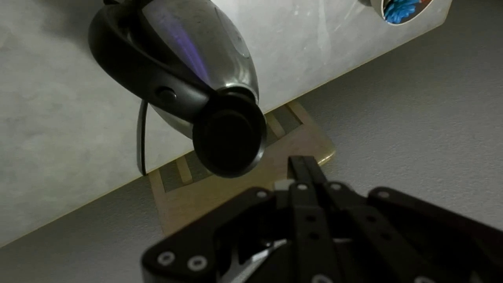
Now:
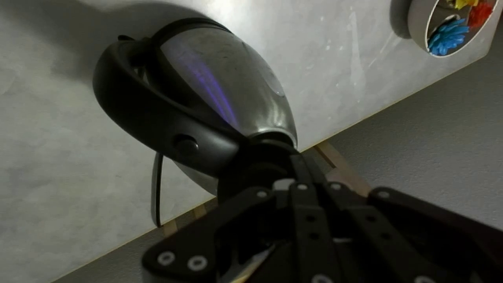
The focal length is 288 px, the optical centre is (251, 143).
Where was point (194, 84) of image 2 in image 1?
[172, 45]
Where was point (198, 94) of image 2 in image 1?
[176, 54]
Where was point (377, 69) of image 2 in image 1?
[341, 34]
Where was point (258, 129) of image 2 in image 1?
[225, 84]
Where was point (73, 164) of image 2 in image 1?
[65, 115]
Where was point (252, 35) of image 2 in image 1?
[226, 1]
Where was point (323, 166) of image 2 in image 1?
[292, 122]
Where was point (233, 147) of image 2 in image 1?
[204, 97]
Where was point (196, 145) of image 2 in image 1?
[175, 95]
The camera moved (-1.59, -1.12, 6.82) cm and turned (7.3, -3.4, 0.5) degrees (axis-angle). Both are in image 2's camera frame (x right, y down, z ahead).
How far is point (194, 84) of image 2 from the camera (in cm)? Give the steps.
Match in image 1: (172, 45)
Lens distortion: small
Without the rotation = (172, 45) rotated by (-7.3, 3.4, -0.5) degrees = (192, 86)
Parallax in x = 192 - 194 = -2 px, too small to triangulate
Depth by eye ≈ 27.2 cm
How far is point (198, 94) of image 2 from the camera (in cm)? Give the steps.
Match in image 1: (176, 54)
Lens distortion: small
Without the rotation = (176, 54) rotated by (-7.3, 3.4, -0.5) degrees = (195, 94)
Parallax in x = 195 - 198 = -3 px, too small to triangulate
Depth by eye ≈ 26.4 cm
